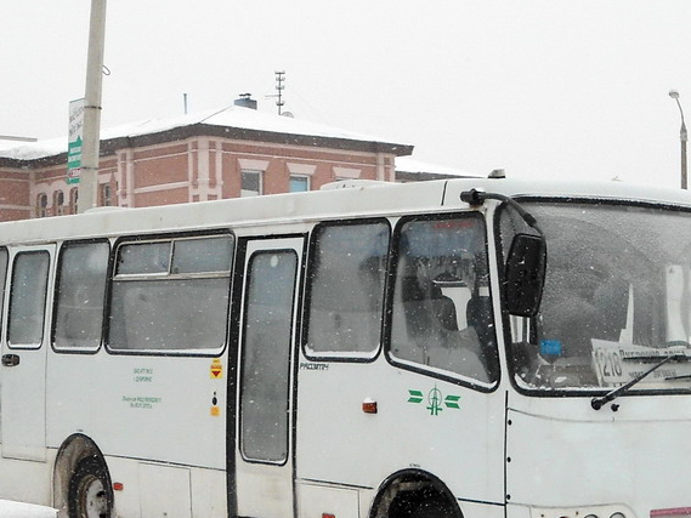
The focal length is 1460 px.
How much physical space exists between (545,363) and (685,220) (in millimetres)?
1685

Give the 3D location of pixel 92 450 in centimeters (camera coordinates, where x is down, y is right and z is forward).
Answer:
(172, -226, 1319)

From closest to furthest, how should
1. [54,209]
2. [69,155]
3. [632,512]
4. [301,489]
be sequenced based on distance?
[632,512] < [301,489] < [69,155] < [54,209]

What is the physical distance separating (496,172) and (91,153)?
30.2 ft

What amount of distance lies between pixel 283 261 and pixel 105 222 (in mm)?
2766

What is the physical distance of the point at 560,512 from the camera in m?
8.71

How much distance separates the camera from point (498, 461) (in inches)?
354

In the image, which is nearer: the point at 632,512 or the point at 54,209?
the point at 632,512

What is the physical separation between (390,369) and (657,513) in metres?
2.05

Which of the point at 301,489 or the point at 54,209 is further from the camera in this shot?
the point at 54,209

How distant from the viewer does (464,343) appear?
30.7 ft

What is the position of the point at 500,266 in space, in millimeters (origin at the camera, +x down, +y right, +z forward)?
(46, 975, 9158)

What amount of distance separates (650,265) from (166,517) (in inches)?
189

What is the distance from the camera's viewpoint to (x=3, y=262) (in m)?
14.8

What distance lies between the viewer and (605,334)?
913cm

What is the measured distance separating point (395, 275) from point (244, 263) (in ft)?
6.31

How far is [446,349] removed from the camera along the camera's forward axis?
9.50 metres

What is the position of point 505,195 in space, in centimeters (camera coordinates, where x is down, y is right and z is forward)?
(-40, 102, 926)

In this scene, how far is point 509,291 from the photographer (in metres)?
8.78

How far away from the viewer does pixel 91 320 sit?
13369 millimetres

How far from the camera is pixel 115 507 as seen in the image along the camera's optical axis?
1273 centimetres

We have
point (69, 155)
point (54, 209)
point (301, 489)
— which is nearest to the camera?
point (301, 489)
